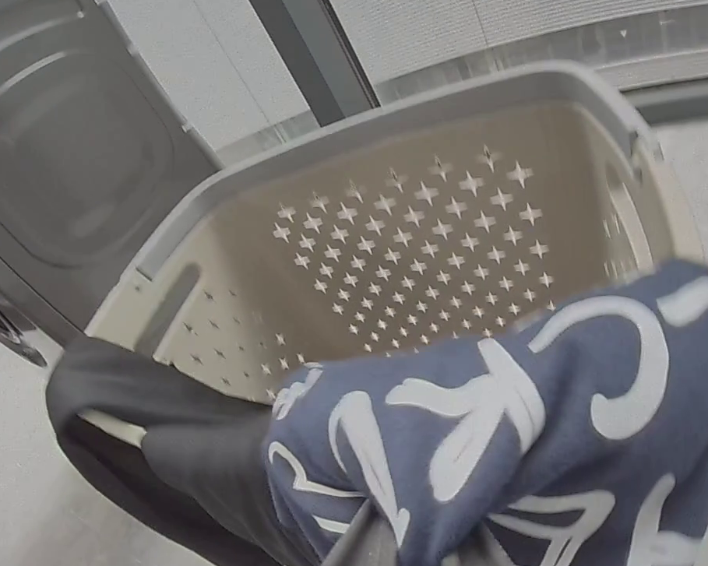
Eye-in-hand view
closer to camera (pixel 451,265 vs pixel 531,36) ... Pixel 451,265.
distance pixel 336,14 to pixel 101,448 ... 92.3 centimetres.
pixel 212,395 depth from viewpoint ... 29.9 centimetres.
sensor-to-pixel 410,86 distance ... 89.0 centimetres.
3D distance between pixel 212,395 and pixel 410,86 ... 84.0 centimetres.
